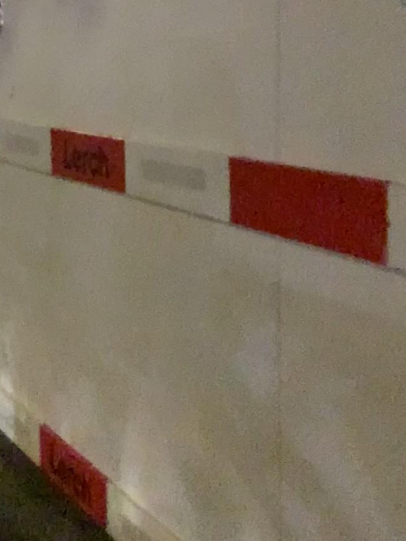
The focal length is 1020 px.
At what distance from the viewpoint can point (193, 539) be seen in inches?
102

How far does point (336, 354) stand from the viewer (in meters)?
2.03

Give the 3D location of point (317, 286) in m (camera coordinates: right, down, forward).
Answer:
(0.22, 0.03, 2.06)

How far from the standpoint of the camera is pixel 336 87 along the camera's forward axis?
1.93 metres

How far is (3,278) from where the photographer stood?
3690mm

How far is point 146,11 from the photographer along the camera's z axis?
253 cm

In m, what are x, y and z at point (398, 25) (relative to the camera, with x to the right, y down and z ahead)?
(0.34, -0.42, 1.76)

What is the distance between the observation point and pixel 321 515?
2135mm

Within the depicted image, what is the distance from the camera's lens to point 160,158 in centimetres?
255

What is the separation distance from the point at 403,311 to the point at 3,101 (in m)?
2.05

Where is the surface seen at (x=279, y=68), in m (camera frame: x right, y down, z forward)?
(0.16, -0.41, 2.08)

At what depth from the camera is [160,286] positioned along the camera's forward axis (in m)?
2.64

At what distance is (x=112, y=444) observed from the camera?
2.98m
